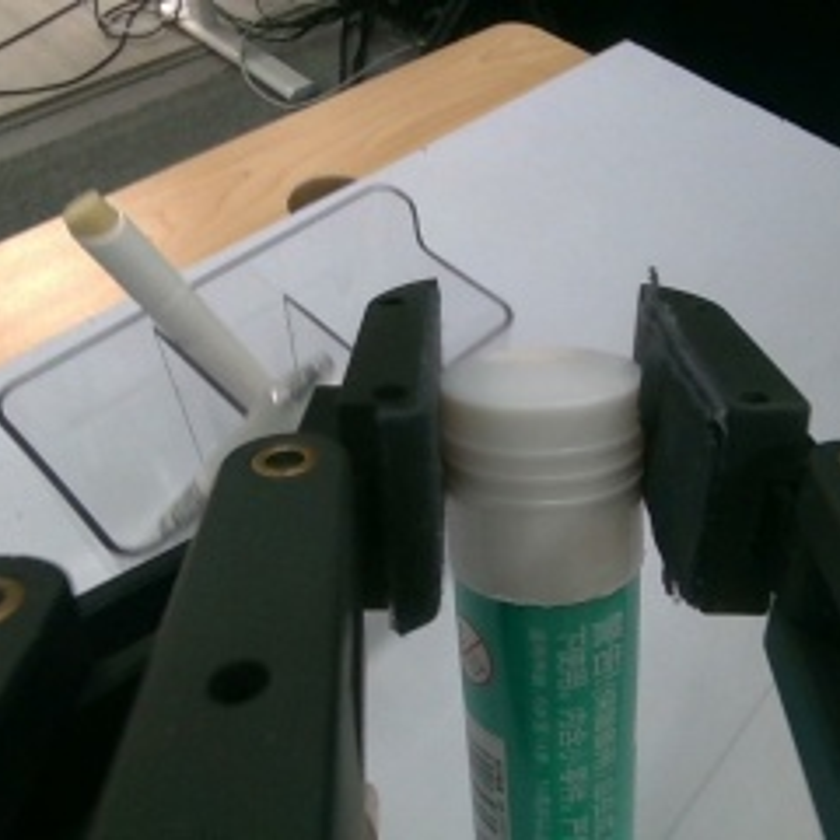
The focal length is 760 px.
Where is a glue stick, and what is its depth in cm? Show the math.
Position in the image: (540, 425)
Edges: (457, 597), (635, 593)
Size in pixels = sqrt((635 - 457)^2 + (597 - 593)^2) = 178 px
Actual size: about 2.4 cm
Distance from the camera = focal length * actual size / size in pixels = 760 * 2.4 / 178 = 10.2 cm
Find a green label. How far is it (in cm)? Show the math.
Position in the image: (544, 656)
Edges: (467, 710), (635, 710)
Size in pixels = 635 - 467 = 168 px
Actual size: about 2.3 cm
Distance from the camera = focal length * actual size / size in pixels = 760 * 2.3 / 168 = 10.4 cm
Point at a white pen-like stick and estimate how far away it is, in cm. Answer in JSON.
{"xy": [113, 239], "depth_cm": 17.5}
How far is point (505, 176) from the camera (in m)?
0.415
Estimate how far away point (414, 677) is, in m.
0.245
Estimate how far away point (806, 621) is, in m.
0.080
